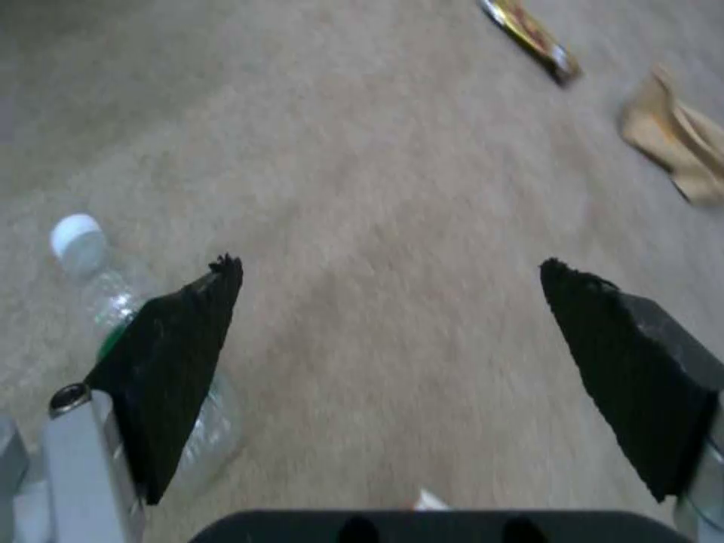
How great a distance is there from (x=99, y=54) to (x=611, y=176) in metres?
0.623

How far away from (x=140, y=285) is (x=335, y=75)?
27.5 cm

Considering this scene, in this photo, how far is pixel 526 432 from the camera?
34.5cm

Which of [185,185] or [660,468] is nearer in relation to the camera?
[660,468]

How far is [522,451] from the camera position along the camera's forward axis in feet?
1.107

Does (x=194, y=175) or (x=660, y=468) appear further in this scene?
(x=194, y=175)

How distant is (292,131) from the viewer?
1.294 ft

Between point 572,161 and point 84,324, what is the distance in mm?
557

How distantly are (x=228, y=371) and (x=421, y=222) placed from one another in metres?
0.222

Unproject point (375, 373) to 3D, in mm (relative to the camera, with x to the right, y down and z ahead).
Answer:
(11, 66, 326)

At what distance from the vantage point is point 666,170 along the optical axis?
1.774 feet

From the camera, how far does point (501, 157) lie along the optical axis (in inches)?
18.20

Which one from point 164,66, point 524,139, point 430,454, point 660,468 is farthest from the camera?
point 524,139

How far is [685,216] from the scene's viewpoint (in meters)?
0.517

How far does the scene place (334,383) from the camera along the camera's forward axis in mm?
315

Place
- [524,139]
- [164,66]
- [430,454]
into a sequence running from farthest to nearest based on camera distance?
[524,139], [164,66], [430,454]

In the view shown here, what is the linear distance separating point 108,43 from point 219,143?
141 millimetres

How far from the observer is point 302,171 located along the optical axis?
0.380 m

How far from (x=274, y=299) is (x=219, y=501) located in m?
0.125

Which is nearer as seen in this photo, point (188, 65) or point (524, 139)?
point (188, 65)

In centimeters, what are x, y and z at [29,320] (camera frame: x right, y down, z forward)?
(-24.7, 2.5, 27.3)

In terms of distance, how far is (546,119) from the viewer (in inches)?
20.16

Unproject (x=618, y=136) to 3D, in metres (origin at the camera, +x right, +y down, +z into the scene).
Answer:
(0.375, -0.152, 0.541)
